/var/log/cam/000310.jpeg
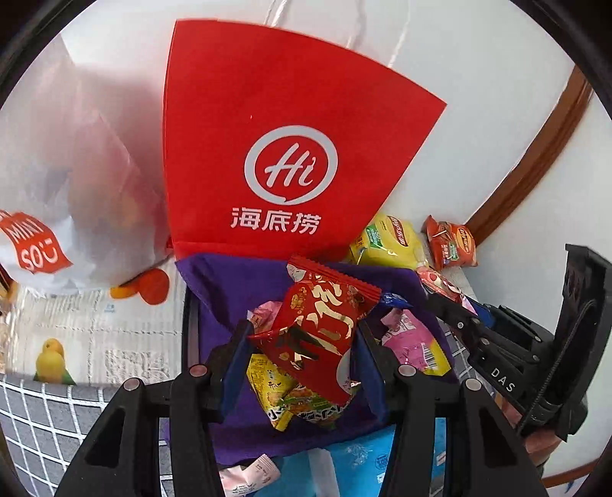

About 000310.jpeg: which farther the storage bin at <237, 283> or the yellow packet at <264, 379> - The storage bin.
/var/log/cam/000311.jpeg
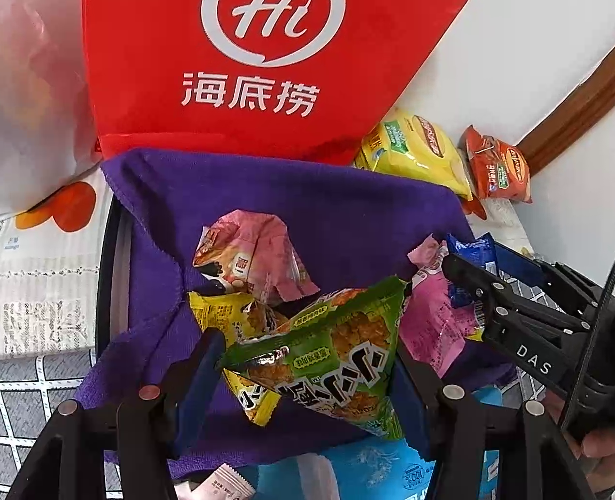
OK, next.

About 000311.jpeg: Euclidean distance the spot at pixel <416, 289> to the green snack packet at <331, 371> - 138mm.
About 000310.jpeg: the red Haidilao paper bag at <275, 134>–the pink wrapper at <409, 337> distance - 248mm.
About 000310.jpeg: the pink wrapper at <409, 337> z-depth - 242mm.
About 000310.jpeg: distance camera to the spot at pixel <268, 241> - 266mm.
